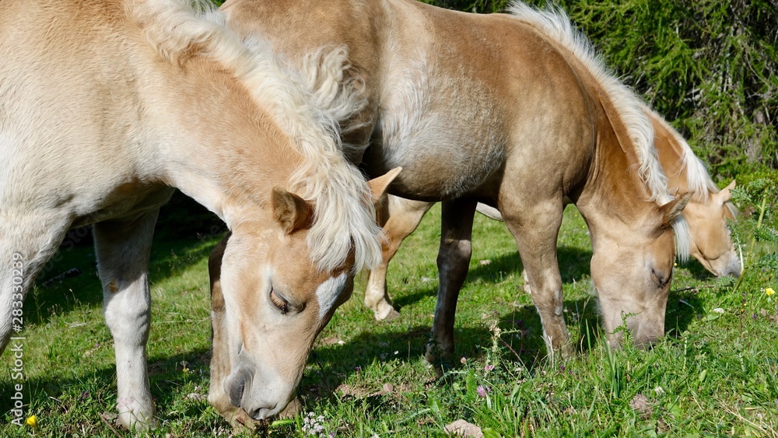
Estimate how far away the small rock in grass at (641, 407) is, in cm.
259.2
